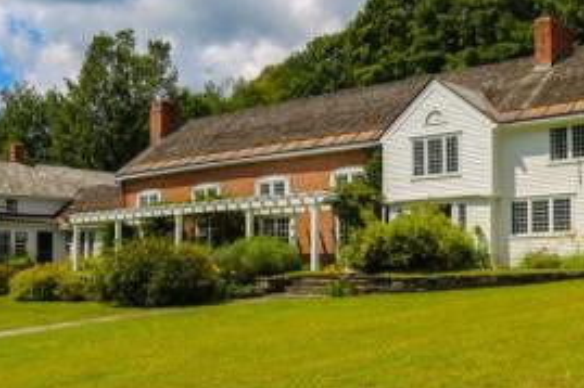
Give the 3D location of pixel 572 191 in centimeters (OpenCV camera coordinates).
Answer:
(907, -6, 2724)

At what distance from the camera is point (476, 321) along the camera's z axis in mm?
12868

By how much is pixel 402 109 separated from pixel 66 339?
1963 centimetres

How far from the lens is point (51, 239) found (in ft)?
167

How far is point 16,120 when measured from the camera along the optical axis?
77.0 meters

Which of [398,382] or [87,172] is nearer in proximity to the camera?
[398,382]

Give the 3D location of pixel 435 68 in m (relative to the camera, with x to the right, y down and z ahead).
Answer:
(7.91, -6.88, 47.02)

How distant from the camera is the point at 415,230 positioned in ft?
78.6

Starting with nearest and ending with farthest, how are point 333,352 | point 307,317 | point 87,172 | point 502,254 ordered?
1. point 333,352
2. point 307,317
3. point 502,254
4. point 87,172

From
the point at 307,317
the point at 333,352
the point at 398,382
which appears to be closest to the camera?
the point at 398,382

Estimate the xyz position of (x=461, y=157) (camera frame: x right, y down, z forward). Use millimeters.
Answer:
(5840, -1249, 29182)

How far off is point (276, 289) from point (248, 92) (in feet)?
171

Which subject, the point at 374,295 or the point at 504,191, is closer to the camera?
the point at 374,295

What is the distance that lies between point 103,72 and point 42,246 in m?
18.8

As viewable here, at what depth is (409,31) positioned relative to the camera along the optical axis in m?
49.0

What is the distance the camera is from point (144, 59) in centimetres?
6513

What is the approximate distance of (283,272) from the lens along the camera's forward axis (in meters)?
27.3

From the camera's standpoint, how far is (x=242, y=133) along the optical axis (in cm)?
3870

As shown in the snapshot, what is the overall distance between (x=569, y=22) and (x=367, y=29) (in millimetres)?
12364

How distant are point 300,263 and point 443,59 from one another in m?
21.4

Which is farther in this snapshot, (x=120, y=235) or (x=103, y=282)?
(x=120, y=235)

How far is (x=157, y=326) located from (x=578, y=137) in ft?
55.4

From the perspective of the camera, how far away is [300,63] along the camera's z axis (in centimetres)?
6788
